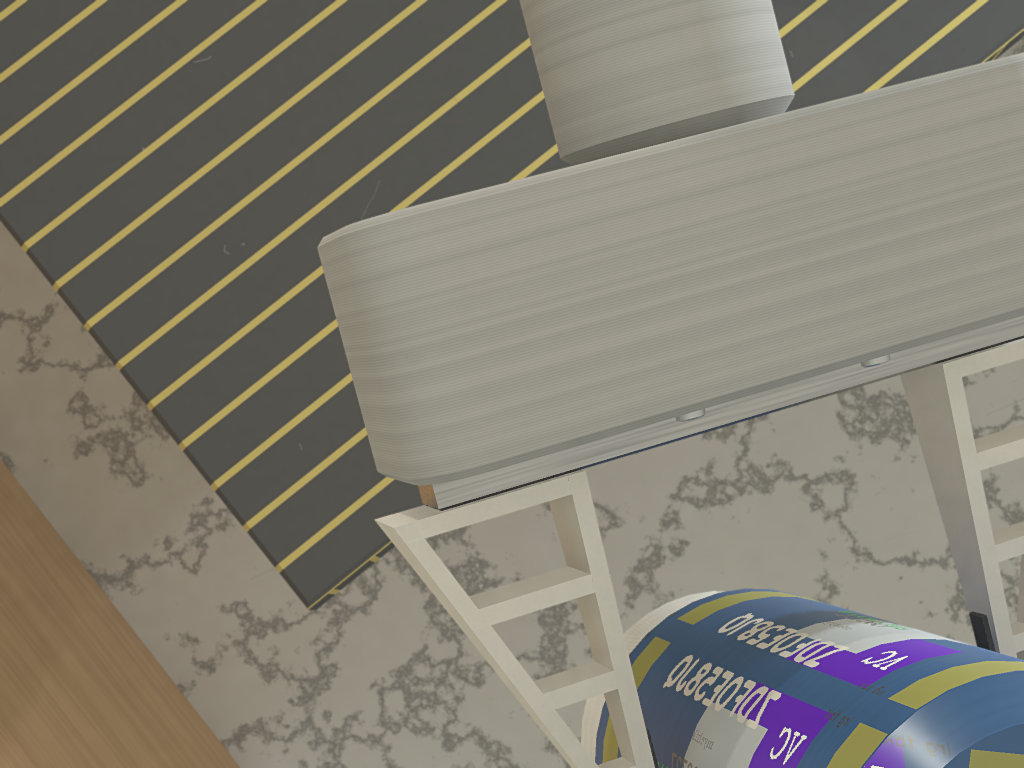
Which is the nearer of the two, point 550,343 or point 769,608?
point 550,343

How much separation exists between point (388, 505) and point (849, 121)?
0.35 metres

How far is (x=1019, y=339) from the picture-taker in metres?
0.32

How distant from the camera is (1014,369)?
141.6 cm

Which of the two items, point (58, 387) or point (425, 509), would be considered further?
point (58, 387)

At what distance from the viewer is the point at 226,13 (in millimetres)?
633

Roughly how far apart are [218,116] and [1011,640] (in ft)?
1.28

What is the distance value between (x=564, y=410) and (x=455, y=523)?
2.8 cm

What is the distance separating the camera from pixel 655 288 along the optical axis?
0.28 m

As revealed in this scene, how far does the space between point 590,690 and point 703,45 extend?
108 millimetres

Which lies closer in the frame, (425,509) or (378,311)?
(378,311)

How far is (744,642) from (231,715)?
111.7 centimetres

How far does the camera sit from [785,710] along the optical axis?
0.929 ft

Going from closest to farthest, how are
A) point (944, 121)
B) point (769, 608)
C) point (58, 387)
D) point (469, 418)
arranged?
point (469, 418)
point (944, 121)
point (769, 608)
point (58, 387)

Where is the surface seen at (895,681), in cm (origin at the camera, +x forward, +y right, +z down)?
(26.8, 5.8, 4.5)

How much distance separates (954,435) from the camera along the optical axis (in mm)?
314

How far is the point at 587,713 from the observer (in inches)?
14.45

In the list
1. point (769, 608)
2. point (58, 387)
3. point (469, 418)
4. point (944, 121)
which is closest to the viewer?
point (469, 418)

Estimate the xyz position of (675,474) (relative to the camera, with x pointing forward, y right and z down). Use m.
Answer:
(1.406, 0.129, 0.072)

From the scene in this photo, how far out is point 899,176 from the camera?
0.29 metres

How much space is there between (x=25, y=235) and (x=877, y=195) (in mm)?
405

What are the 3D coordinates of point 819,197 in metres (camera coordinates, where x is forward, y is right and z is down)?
(0.288, 0.050, -0.030)

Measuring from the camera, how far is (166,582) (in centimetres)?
139.7
